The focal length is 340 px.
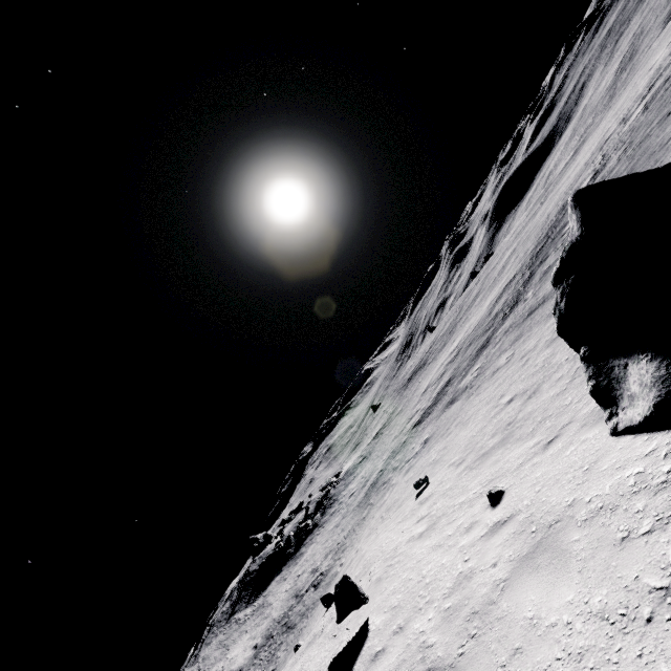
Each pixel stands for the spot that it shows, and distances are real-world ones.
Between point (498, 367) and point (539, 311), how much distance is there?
281 centimetres

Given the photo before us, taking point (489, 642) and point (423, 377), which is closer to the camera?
point (489, 642)

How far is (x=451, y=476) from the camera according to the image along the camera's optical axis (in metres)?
9.27

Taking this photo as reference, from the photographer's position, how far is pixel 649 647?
2.04 m

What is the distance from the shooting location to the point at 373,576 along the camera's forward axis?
24.5ft

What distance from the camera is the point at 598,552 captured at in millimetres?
2895

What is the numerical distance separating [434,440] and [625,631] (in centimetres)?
1350

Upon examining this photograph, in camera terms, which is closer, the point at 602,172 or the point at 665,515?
the point at 665,515

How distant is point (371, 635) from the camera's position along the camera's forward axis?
199 inches

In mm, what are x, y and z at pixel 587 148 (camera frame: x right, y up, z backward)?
(18413, 13666, -24500)

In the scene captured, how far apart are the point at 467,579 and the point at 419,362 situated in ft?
139

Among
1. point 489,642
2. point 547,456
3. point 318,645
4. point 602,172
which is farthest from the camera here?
point 602,172

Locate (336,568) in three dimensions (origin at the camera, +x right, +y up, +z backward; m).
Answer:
(0.03, -12.69, -18.25)

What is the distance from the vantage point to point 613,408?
436 centimetres

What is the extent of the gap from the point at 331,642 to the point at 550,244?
20088 mm

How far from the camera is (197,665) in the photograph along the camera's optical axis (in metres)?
29.8

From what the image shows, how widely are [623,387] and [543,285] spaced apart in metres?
12.9

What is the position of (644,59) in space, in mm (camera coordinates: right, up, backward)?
(23468, 20998, -25500)

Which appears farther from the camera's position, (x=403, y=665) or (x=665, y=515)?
(x=403, y=665)

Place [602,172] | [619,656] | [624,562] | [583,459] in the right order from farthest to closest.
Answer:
[602,172], [583,459], [624,562], [619,656]

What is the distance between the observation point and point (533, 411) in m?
7.94

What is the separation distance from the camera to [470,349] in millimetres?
22219

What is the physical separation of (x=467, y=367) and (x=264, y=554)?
35.4 meters
